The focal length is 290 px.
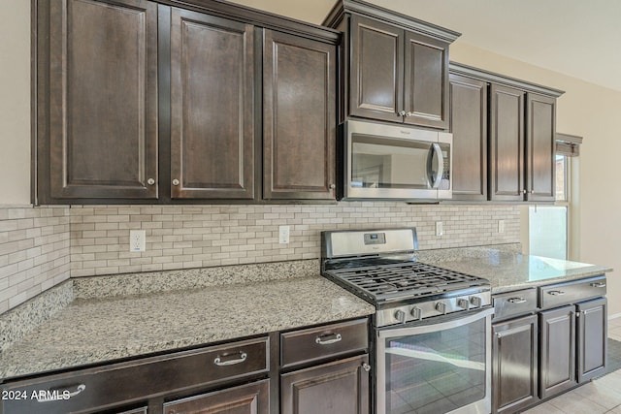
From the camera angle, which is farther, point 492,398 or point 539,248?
point 539,248

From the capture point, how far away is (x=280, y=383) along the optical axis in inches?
49.2

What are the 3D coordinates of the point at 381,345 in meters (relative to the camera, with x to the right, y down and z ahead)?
(0.35, 0.68, 1.43)

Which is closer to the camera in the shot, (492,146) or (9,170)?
(9,170)

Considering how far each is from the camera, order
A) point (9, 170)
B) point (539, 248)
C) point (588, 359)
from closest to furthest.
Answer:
point (9, 170)
point (588, 359)
point (539, 248)

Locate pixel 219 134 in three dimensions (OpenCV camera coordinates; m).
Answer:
(-0.45, -0.36, 1.45)

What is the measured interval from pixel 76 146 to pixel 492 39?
128 inches

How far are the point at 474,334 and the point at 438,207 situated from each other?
1.13 m

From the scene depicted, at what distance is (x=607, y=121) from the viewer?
12.0 ft

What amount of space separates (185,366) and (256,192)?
2.69 feet

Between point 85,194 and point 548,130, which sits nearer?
point 85,194

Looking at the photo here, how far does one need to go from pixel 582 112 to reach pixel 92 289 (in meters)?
4.99

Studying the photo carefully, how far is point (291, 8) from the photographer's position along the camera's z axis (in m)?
2.01

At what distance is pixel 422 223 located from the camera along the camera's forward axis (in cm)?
246

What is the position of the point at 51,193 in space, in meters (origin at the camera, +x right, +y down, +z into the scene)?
(-1.05, -0.05, 1.19)

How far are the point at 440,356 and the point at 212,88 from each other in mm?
1837

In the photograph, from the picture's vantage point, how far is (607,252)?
11.9 feet

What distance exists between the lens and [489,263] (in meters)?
2.42

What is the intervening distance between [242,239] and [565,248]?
3764mm

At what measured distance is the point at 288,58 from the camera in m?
1.60

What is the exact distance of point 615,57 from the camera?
9.73ft

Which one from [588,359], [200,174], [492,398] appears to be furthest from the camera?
[588,359]

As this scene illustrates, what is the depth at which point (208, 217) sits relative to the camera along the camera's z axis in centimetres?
177
